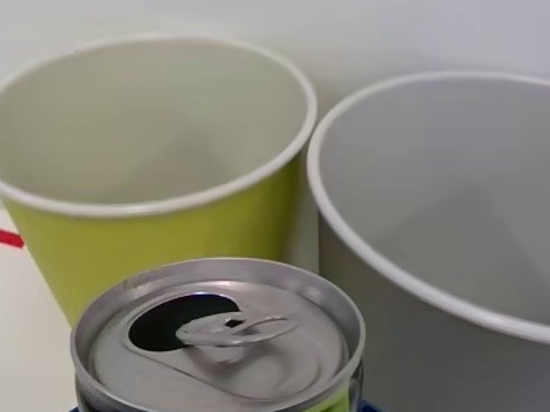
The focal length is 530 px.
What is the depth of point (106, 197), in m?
0.445
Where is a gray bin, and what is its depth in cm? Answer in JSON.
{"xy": [450, 239], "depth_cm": 39.2}
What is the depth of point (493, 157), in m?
0.347
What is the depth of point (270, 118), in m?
0.362
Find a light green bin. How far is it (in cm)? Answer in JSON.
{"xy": [145, 160], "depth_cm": 44.2}
